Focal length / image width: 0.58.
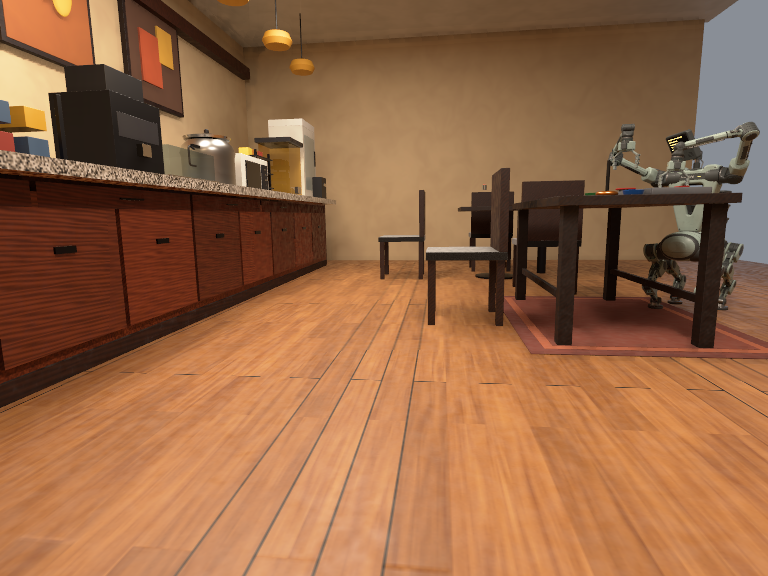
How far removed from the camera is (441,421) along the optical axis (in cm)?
149.2

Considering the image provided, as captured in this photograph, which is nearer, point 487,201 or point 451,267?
point 487,201

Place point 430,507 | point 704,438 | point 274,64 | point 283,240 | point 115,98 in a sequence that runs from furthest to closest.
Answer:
point 274,64, point 283,240, point 115,98, point 704,438, point 430,507

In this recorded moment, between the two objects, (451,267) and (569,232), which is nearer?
(569,232)

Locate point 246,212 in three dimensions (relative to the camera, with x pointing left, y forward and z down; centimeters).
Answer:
(112.3, 372.6, -61.7)

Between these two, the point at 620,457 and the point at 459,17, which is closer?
the point at 620,457

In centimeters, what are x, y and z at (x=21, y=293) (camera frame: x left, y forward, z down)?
(137.0, 172.4, 2.1)

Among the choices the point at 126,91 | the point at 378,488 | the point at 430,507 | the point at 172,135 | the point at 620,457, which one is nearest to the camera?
the point at 430,507

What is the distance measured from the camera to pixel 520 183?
6.615 metres

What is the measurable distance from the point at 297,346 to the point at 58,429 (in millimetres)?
1101

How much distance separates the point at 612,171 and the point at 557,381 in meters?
5.631

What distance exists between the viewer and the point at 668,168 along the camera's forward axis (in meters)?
2.635

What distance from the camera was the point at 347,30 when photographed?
622.4cm

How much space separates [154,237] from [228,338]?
0.690 metres

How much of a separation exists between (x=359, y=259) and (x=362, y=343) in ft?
15.469

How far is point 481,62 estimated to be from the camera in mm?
6426

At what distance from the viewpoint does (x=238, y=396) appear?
67.94 inches

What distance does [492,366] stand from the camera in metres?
2.027

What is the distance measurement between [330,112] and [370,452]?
633.1cm

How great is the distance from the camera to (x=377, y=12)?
18.660ft

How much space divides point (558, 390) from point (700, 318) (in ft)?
3.304

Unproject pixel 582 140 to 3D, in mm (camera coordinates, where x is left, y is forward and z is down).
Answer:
(-2797, 6426, -2078)

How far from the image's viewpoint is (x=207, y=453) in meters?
1.309
